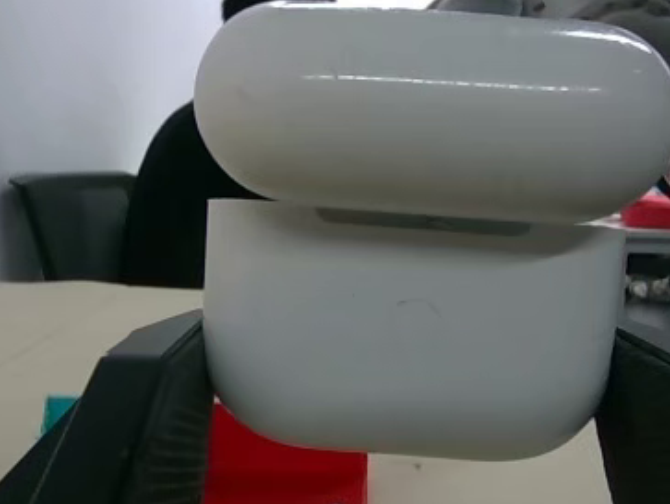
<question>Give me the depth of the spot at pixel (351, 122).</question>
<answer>Depth: 7.5cm.</answer>
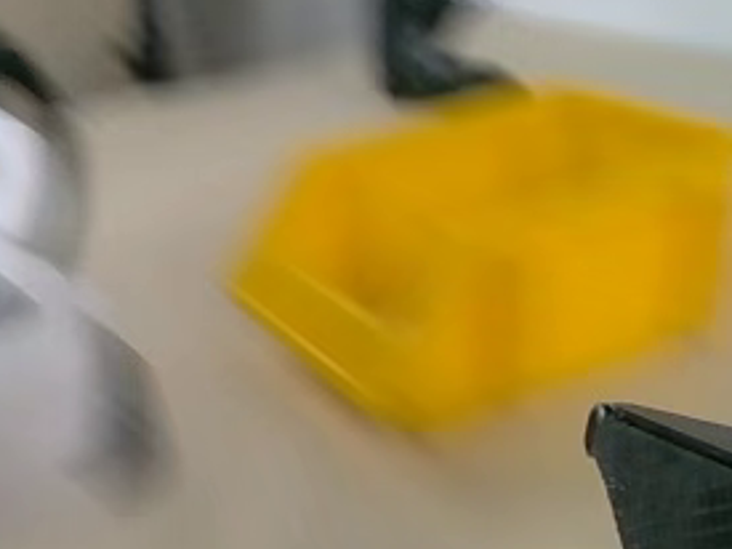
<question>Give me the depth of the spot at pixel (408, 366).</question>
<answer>Depth: 36.5cm.</answer>
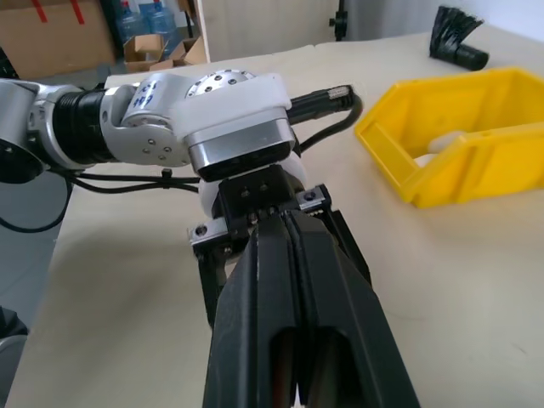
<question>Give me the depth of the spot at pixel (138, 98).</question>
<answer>Depth: 23.5cm.</answer>
